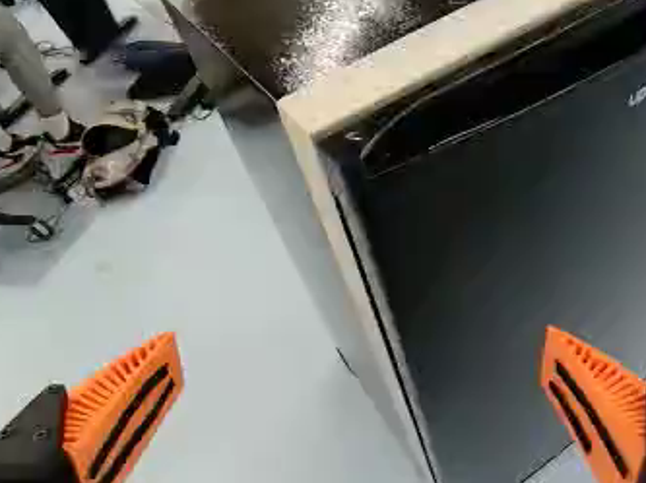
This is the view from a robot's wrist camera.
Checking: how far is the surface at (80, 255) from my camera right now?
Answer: 156.9cm.
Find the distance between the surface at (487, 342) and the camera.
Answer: 38.9cm.
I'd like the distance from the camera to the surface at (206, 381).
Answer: 110.1cm.
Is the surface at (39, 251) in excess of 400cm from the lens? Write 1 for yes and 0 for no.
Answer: 0
